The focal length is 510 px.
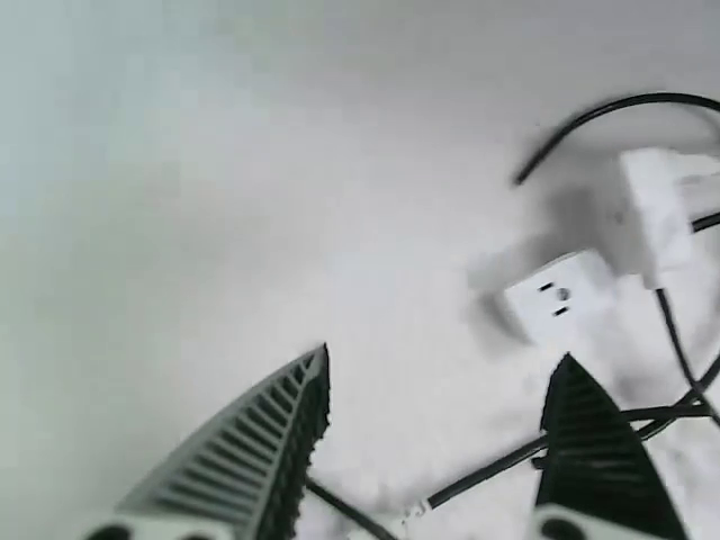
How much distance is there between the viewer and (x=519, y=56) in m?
0.28

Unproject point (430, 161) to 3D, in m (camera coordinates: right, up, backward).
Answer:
(0.038, 0.060, -0.277)

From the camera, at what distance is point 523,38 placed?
280 millimetres

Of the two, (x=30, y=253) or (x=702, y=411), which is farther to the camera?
(x=30, y=253)

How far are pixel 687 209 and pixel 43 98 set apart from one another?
37.3cm

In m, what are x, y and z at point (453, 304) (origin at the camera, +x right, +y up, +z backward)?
(0.048, -0.017, -0.263)

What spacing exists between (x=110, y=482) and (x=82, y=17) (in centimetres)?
28.0

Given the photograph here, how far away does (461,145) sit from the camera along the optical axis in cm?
27.6

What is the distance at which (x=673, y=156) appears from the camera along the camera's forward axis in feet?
0.84

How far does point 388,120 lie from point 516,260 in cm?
10.4

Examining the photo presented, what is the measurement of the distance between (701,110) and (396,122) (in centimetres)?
15.8

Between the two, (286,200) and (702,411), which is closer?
(702,411)

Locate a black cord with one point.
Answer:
[483,475]

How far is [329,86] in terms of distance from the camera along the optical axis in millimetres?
291

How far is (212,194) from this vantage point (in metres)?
0.29

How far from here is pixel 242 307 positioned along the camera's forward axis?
0.28 meters

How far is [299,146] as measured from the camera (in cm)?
28.8
